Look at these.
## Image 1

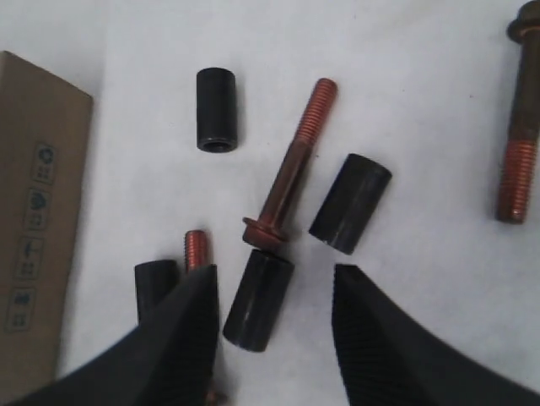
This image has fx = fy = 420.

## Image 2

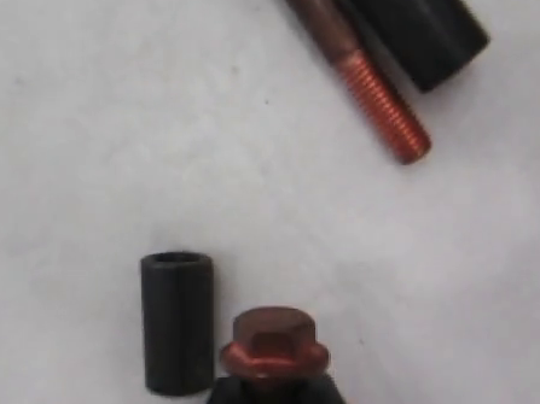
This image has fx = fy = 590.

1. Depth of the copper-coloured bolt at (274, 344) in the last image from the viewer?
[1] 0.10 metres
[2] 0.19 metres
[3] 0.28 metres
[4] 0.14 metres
1
